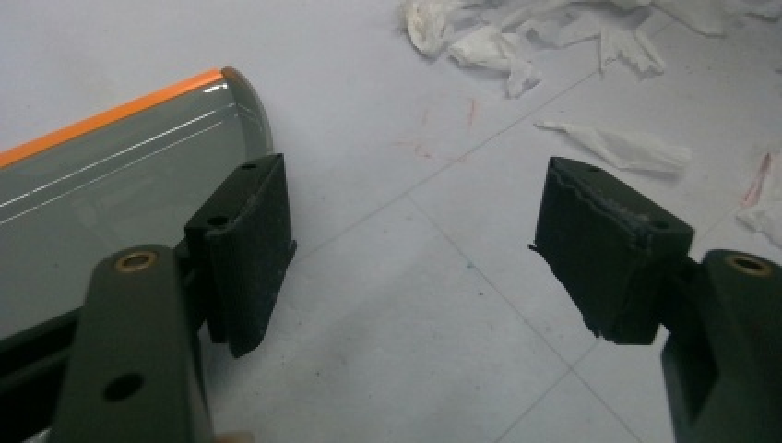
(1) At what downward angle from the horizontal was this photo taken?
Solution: Around 60 deg.
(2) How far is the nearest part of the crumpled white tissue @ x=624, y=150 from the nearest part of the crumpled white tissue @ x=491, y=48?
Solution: Around 2.4 cm.
